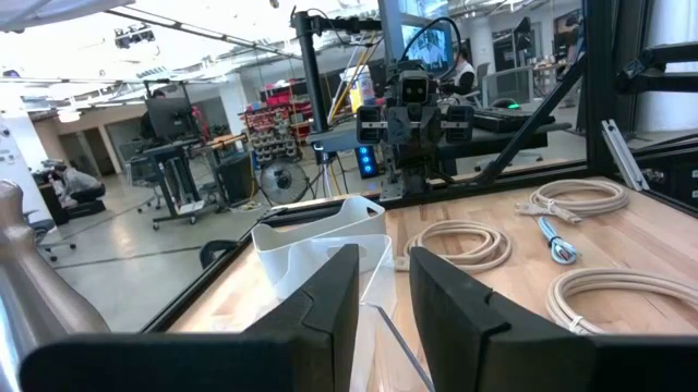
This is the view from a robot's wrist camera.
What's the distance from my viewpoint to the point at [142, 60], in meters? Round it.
Estimated at 4.80 m.

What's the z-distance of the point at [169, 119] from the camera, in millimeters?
3732 mm.

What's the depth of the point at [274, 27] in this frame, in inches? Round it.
It's 190 in away.

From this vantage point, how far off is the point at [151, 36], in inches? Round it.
The depth is 184 in.

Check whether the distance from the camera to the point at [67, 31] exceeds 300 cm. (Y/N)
Y.

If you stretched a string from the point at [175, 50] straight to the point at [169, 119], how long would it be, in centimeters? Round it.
Around 170 cm.

